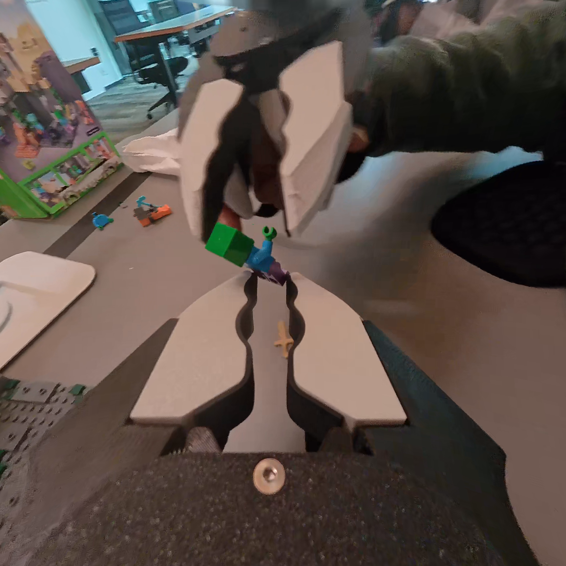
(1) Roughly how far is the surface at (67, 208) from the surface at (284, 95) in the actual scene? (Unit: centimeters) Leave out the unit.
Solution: 46.7
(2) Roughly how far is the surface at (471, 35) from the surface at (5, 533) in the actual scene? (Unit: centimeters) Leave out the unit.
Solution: 45.7
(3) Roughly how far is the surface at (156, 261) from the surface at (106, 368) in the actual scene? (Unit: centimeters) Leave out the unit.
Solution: 13.1
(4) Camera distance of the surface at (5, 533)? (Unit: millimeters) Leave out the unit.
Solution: 142
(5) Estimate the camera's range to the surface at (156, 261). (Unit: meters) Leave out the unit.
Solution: 0.302
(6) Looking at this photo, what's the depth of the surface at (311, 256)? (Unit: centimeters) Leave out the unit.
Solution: 27.8
